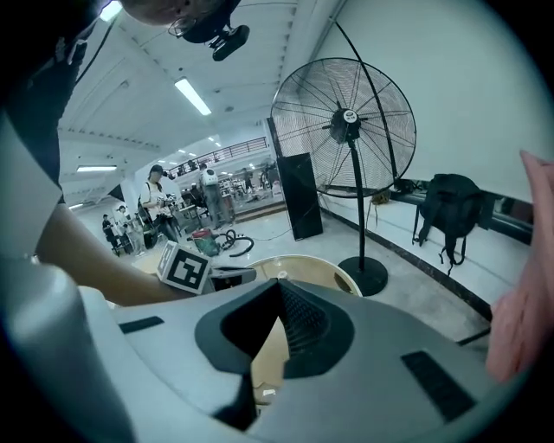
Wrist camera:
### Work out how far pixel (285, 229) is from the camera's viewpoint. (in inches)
87.9in

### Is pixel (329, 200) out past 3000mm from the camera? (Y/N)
N

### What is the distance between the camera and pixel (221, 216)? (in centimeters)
322.9cm

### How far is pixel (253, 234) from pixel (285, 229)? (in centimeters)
63.6cm

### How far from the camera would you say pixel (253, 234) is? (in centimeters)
243.0cm

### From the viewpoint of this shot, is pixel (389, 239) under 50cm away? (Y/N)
N

